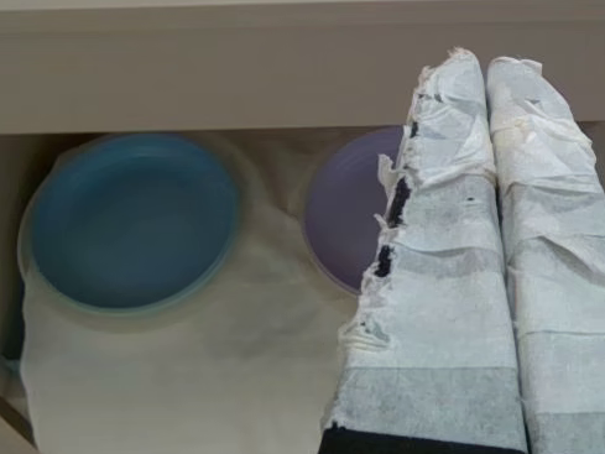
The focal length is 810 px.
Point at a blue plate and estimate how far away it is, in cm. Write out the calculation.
Location: (134, 218)
Opposite edges: (27, 222), (239, 222)
Apparent size = 239 − 27 = 212 px
Actual size ≈ 19.4 cm
Depth = focal length × actual size / apparent size = 810 × 19.4 / 212 = 74.1 cm
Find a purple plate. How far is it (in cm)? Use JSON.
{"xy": [348, 203], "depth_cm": 77.5}
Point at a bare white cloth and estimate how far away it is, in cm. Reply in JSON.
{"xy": [182, 410], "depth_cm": 71.3}
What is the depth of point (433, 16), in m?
0.375
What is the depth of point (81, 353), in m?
0.697
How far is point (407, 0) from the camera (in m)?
0.369
